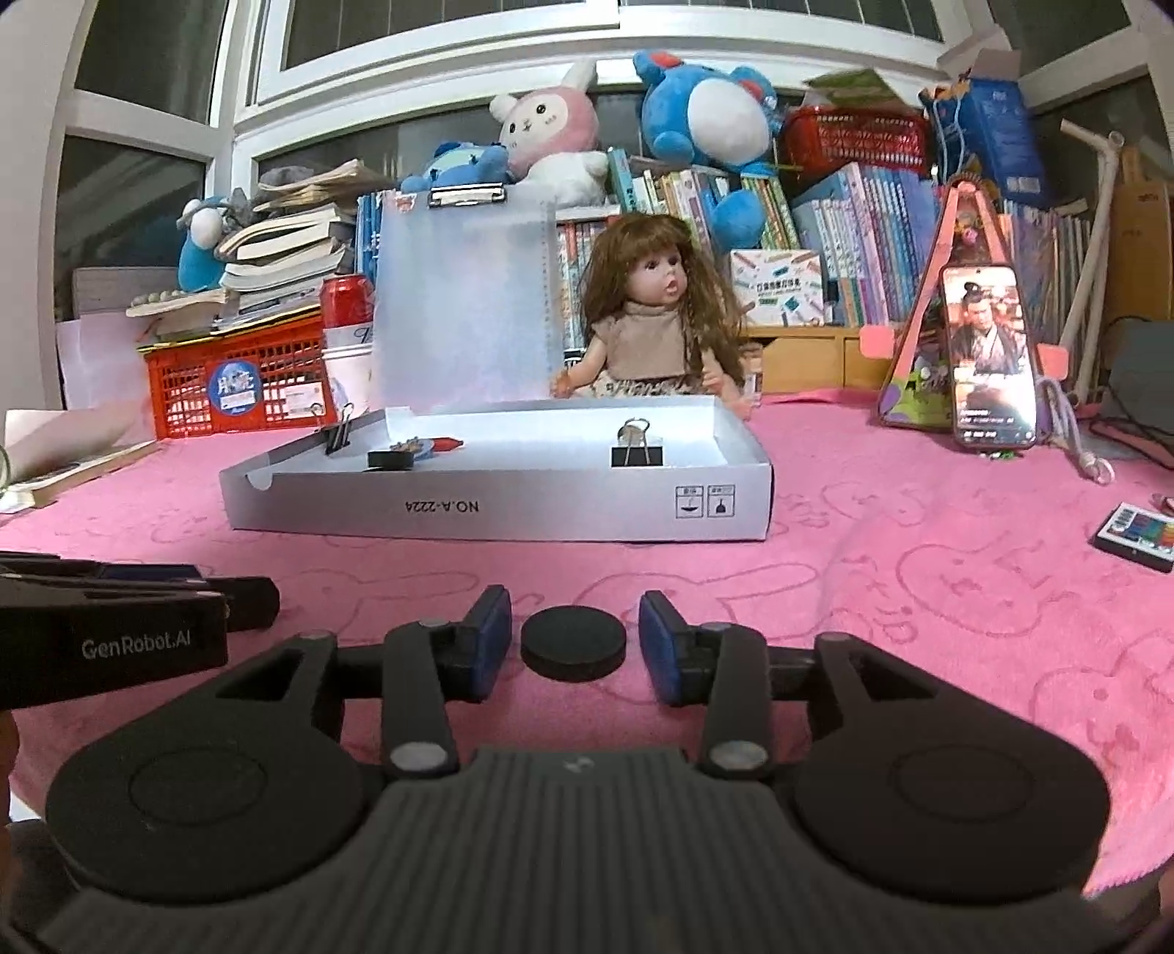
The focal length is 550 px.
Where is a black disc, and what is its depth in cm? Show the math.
Pixel: (573, 644)
Edges: (520, 643), (626, 643)
Apparent size = 626 - 520 = 106 px
True size ~ 3.1 cm
Distance = focal length * true size / apparent size = 550 * 3.1 / 106 = 16.1 cm
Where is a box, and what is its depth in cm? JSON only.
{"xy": [500, 507], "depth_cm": 25.3}
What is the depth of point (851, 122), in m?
0.594
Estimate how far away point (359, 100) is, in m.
0.778
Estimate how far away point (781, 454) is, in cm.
40.0
